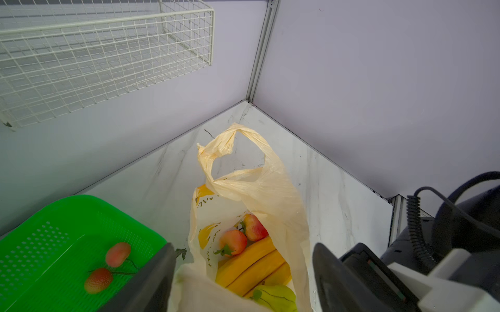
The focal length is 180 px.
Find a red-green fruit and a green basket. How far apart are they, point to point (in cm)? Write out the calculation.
Red-green fruit: pixel (99, 280), depth ≈ 32.0 cm
Green basket: pixel (58, 246), depth ≈ 34.5 cm
Gap across the image ≈ 11.3 cm
Depth gap = 34.5 - 32.0 = 2.5 cm
Straight-line distance = √(gap across the image² + depth gap²) = √(11.3² + 2.5²) = 11.6 cm
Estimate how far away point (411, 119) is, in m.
0.540
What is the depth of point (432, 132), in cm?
52.5
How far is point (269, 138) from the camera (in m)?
0.710
